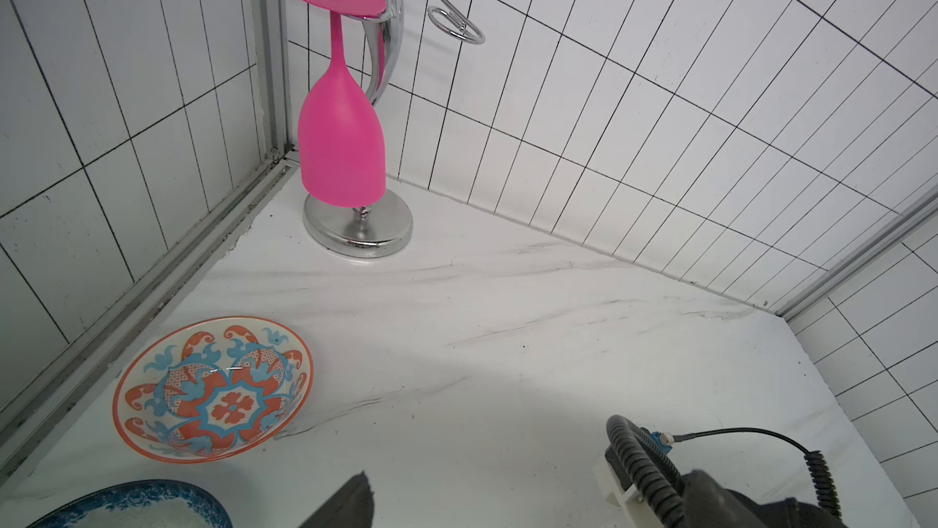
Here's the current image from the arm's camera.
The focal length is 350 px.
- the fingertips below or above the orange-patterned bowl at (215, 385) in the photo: below
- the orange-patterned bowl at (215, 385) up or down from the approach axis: down
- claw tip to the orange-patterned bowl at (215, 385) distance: 34.5 cm
